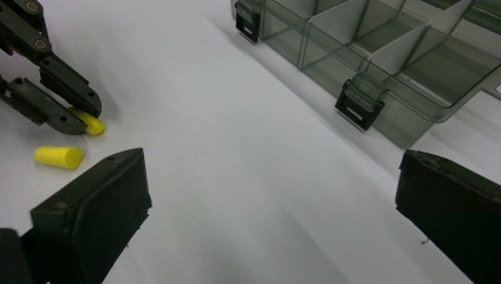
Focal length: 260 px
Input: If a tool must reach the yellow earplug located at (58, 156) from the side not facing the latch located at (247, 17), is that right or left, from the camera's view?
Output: left
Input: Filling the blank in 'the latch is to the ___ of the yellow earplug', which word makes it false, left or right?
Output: left
